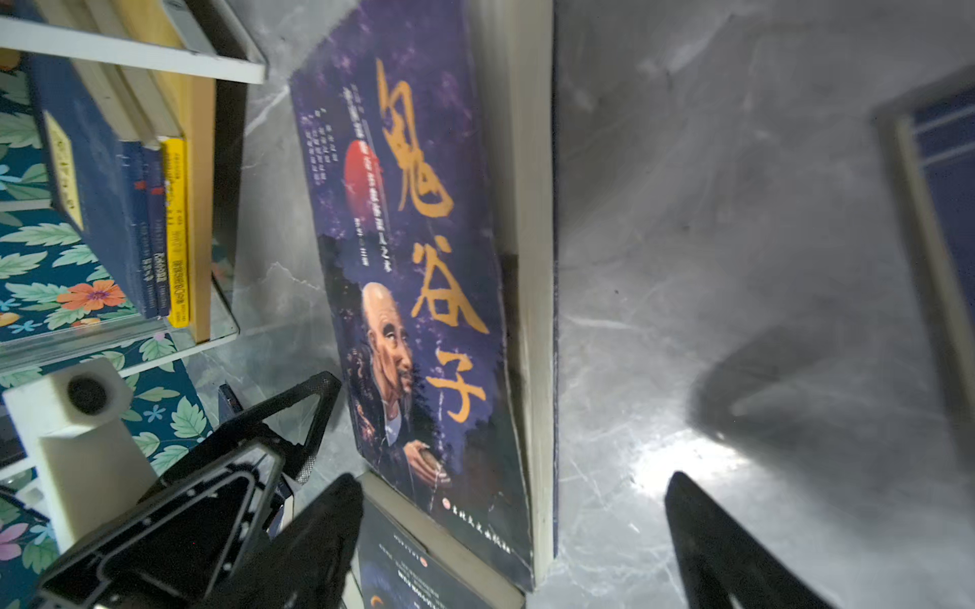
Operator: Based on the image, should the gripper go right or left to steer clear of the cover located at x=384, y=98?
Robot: right
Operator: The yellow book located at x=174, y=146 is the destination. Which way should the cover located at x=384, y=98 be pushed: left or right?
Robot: left
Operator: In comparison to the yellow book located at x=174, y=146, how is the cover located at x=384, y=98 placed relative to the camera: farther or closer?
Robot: closer
